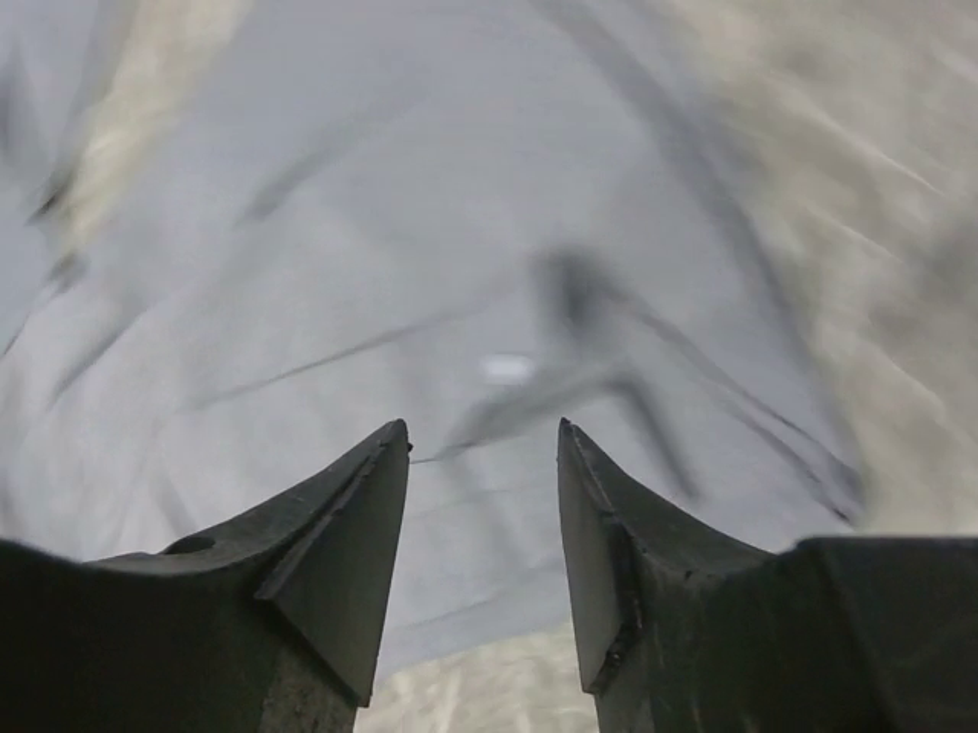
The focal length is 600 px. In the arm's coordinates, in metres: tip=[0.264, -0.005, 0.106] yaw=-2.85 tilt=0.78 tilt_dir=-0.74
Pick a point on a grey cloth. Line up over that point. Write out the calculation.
Grey cloth: at (439, 214)
Spot straight below the gripper: (612, 356)
Error right in the image ≈ -0.081 m
Error up in the image ≈ 0.056 m
Image right, in the arm's axes = (cos(yaw), sin(yaw)) = (cos(-2.85), sin(-2.85)) = (-0.958, -0.287)
Image up, in the arm's axes = (-sin(yaw), cos(yaw)) = (0.287, -0.958)
Move = error right × image right + error up × image up = -0.081 × (-0.958, -0.287) + 0.056 × (0.287, -0.958) = (0.094, -0.030) m
New position = tip + move = (0.264, -0.005) + (0.094, -0.030) = (0.358, -0.035) m
Distance to move = √(0.094² + (-0.030)²) = 0.099 m
Lined up before moving (within 0.02 m)? 0.099 ≥ 0.02, so no
